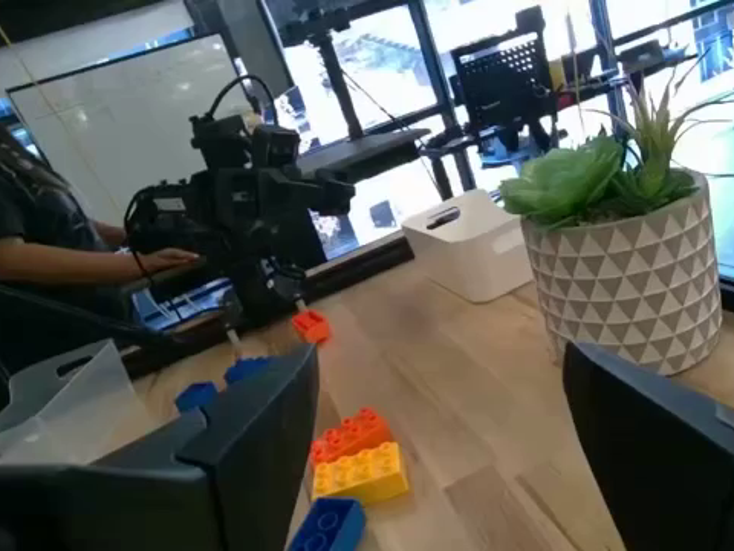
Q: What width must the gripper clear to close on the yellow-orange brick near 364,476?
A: 33 millimetres
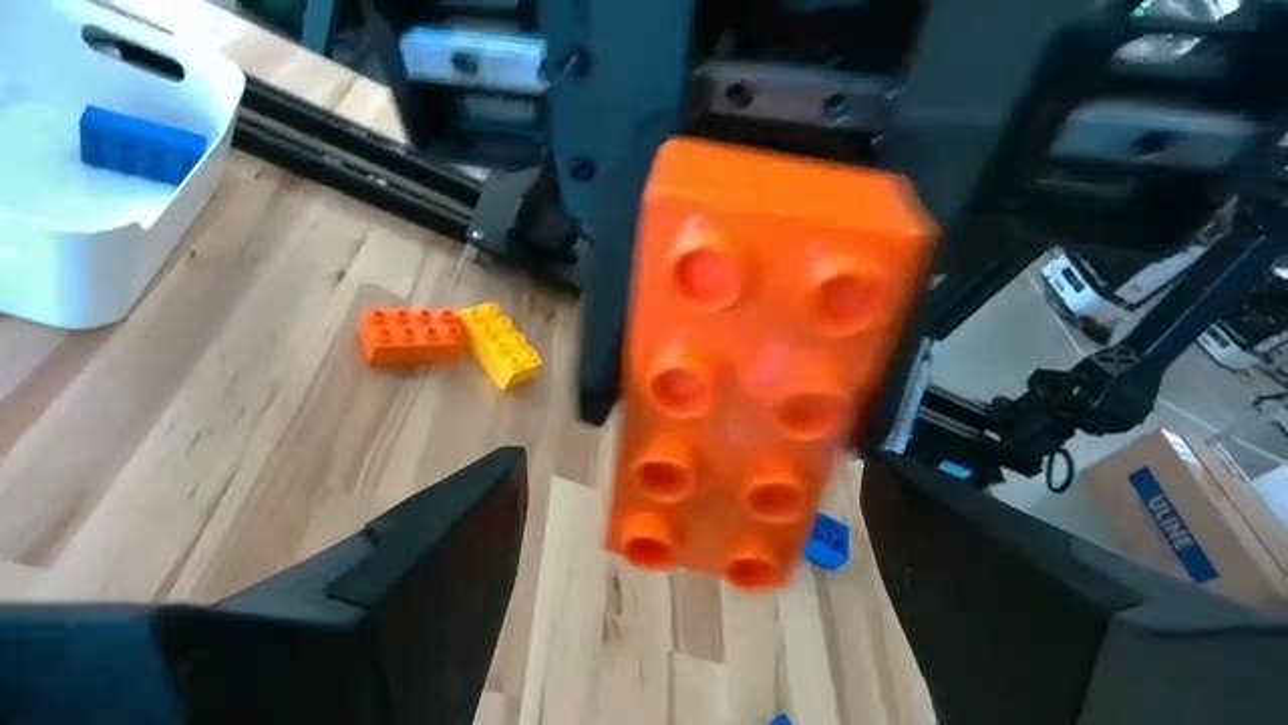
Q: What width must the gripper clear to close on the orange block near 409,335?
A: 39 millimetres
